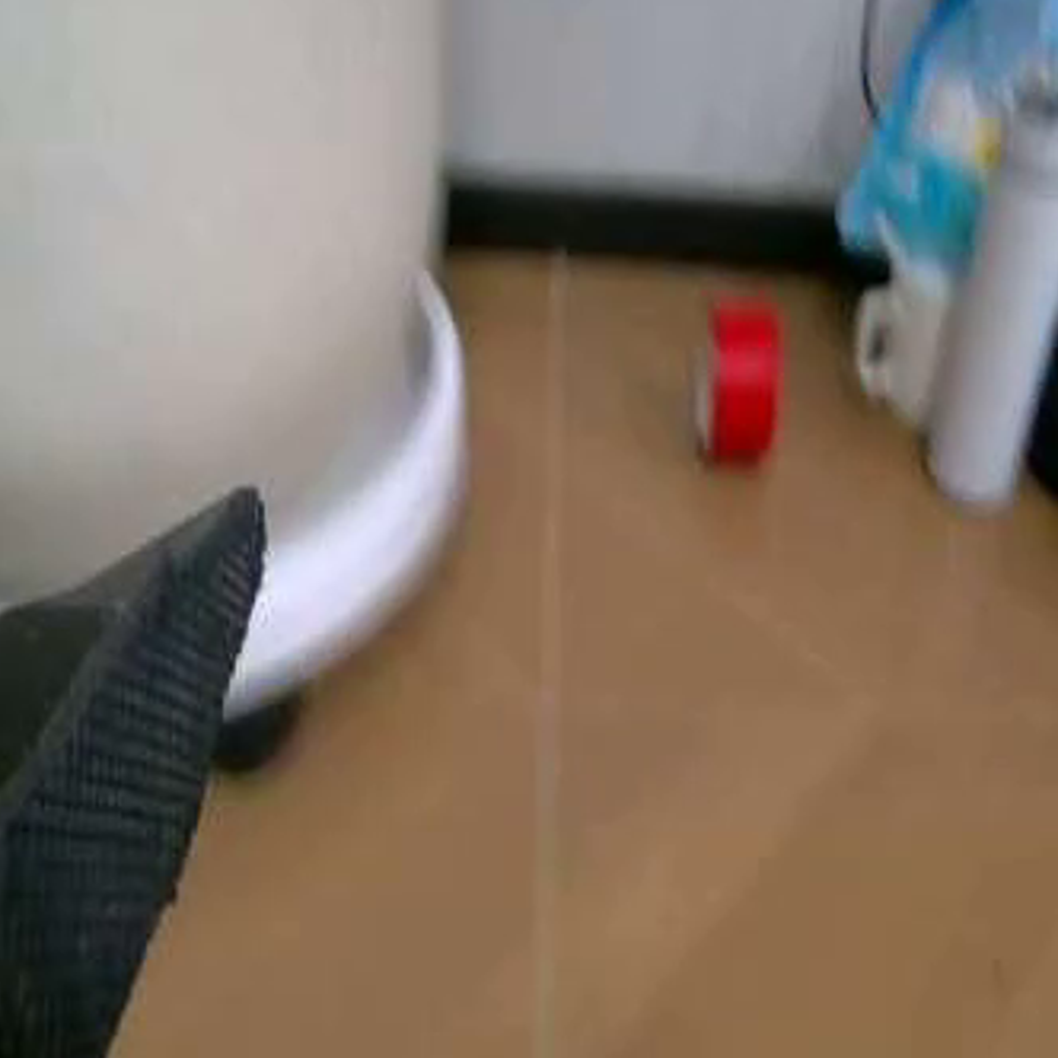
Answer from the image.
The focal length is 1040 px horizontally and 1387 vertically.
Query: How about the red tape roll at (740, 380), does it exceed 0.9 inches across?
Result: Yep
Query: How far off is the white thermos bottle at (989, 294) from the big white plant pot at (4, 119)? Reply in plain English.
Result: Best guess: 23.4 inches.
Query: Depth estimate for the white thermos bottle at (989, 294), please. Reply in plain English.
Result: It's roughly 28.2 inches from the lens.
